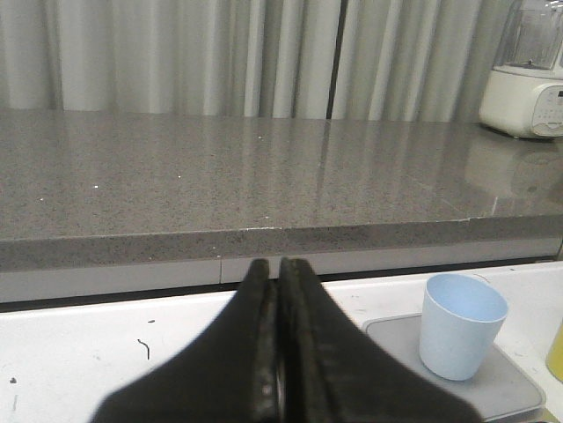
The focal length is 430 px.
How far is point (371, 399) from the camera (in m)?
0.055
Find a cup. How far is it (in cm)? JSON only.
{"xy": [462, 322], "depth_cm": 38.6}
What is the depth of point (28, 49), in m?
0.966
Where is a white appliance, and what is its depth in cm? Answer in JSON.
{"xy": [528, 79], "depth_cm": 111.2}
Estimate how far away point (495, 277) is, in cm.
68.0
